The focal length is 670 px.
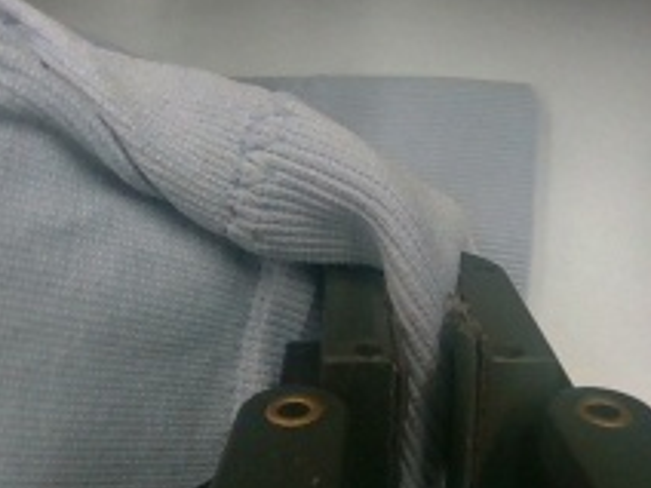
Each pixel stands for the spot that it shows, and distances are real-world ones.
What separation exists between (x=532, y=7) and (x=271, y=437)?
0.156 metres

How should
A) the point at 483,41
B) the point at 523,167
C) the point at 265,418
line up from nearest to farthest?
the point at 265,418 < the point at 523,167 < the point at 483,41

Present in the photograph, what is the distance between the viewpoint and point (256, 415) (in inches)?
2.78

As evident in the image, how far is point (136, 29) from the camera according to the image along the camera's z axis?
196mm

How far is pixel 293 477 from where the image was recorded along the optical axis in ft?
0.201

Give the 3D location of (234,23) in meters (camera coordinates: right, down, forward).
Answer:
(-0.025, -0.062, 0.193)

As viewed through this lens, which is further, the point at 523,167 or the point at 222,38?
the point at 222,38

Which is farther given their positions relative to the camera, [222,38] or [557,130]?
[222,38]

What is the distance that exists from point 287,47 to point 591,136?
8.4 cm

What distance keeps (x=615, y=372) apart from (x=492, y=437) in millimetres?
80

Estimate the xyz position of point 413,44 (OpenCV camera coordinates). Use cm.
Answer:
(2.4, -5.4, 18.3)

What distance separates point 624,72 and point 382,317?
124 mm

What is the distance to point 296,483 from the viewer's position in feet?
0.198

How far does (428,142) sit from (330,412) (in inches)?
4.11

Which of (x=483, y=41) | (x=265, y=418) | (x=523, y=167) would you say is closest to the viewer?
(x=265, y=418)

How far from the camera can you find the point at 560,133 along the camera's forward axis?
0.168 meters

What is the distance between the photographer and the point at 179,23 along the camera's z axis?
19.5cm

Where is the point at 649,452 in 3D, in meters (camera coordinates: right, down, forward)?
(0.032, 0.021, 0.063)

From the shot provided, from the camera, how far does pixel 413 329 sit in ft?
0.287

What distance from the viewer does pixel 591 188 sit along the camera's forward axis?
16.1 centimetres

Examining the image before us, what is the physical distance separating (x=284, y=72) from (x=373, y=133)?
3.6cm

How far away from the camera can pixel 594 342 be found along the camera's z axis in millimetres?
146

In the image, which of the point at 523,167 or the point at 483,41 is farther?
the point at 483,41
